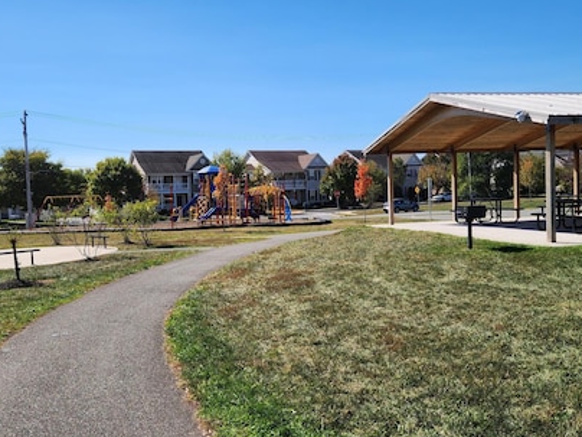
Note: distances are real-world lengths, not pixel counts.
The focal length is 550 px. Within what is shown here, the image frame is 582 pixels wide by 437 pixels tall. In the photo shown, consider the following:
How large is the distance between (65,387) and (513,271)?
7.71 metres

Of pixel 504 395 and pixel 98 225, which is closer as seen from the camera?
pixel 504 395

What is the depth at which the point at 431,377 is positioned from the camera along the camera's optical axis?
5.47 m

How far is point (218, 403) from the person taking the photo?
5.09 m

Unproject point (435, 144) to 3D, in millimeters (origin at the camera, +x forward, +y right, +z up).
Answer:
(21235, 5525, 2806)

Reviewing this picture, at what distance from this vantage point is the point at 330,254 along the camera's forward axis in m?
13.6

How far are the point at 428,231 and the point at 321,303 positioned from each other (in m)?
8.11

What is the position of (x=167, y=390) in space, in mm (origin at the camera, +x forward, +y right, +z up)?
(5496, -1233, -1715)

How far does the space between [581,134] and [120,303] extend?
17.1 meters

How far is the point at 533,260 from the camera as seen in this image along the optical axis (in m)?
10.6

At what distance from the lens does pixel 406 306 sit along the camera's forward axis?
836cm

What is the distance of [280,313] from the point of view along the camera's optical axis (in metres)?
8.50

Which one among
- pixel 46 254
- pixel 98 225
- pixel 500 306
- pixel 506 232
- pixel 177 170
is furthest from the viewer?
pixel 177 170

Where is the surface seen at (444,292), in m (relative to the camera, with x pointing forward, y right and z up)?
(9.05, 2.50, -1.20)

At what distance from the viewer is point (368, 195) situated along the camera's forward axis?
5762 centimetres

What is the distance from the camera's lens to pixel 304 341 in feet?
22.8

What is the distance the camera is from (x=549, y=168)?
493 inches

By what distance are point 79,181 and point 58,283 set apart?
52.3 meters

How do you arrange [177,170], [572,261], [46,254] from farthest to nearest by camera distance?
[177,170], [46,254], [572,261]

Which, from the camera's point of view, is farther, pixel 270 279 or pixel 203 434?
pixel 270 279

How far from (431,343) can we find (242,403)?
2564mm

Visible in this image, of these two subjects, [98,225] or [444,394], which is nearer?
[444,394]

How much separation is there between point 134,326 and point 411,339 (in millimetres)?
4060
